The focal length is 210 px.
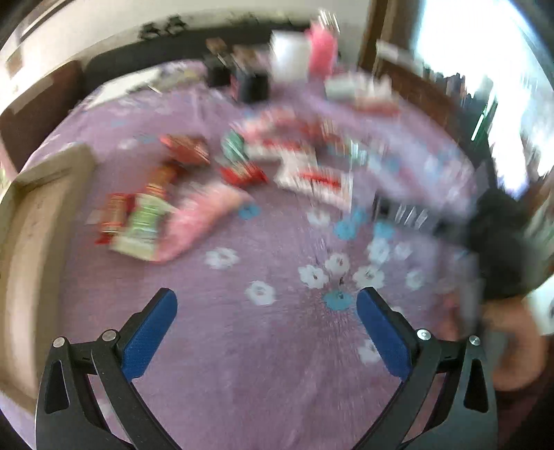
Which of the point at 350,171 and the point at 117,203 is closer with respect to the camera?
the point at 117,203

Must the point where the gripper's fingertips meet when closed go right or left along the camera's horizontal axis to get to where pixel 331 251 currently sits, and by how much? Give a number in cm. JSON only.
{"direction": "right", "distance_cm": 5.4}

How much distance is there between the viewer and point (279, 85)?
34.1cm

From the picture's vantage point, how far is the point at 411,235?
0.636ft

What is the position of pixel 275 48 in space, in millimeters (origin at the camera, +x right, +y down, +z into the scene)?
(16, -363, 320)

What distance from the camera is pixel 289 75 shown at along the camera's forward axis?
1.149 ft

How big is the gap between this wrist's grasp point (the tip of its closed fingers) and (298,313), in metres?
0.036

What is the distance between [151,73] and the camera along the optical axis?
0.414m

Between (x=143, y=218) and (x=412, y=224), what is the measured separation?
0.264m

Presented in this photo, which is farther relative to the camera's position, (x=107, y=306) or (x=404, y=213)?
(x=404, y=213)

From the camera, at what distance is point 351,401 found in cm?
10.4

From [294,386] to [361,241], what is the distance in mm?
133

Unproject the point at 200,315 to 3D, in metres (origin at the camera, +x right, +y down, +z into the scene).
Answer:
(-0.046, 0.060, 0.134)

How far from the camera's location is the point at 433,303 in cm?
15.1

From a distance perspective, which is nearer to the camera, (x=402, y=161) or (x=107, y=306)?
(x=107, y=306)

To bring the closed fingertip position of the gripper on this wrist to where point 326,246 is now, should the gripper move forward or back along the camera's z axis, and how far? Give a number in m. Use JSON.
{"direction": "forward", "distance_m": 0.043}

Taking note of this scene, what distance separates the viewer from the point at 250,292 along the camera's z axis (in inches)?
5.82

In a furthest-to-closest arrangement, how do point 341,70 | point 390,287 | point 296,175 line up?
point 341,70
point 296,175
point 390,287

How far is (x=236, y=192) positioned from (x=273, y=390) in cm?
16.3

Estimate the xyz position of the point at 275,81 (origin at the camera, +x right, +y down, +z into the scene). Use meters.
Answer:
(0.017, -0.291, 0.351)

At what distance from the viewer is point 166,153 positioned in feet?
0.732

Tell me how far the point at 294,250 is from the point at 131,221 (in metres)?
0.140

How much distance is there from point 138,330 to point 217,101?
13.63 inches

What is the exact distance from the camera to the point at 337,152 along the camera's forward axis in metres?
0.253

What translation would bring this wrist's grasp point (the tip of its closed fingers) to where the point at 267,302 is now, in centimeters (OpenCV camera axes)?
(0.0, 1.8, 1.4)

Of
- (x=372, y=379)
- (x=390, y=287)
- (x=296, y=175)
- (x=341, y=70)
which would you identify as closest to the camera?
(x=372, y=379)

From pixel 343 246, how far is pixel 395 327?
109 millimetres
